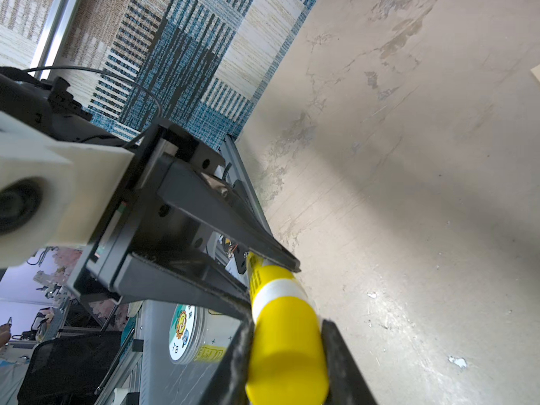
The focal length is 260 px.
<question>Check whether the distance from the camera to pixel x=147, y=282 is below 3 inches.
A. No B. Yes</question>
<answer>A</answer>
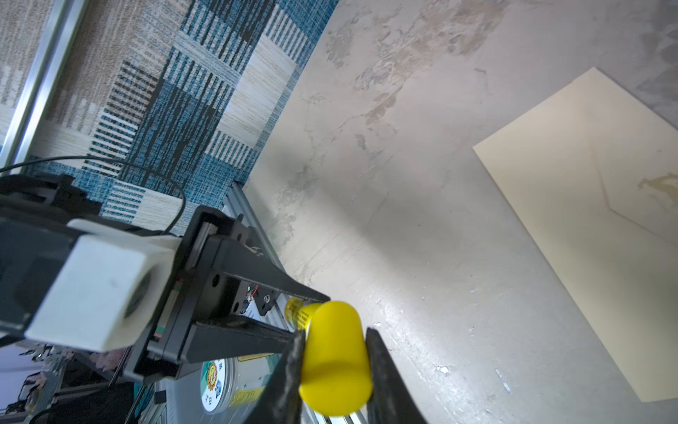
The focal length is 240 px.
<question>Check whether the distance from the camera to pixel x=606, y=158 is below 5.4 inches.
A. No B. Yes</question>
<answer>A</answer>
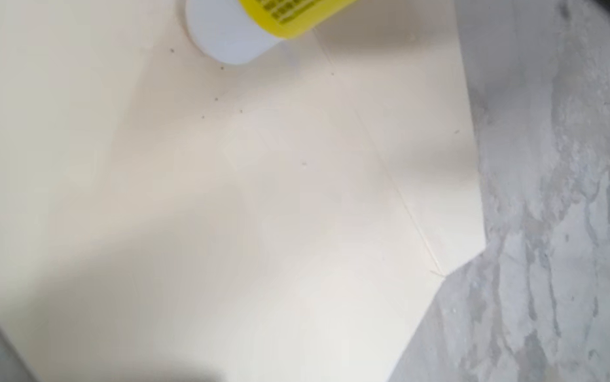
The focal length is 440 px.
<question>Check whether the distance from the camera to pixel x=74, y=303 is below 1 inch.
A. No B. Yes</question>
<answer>A</answer>
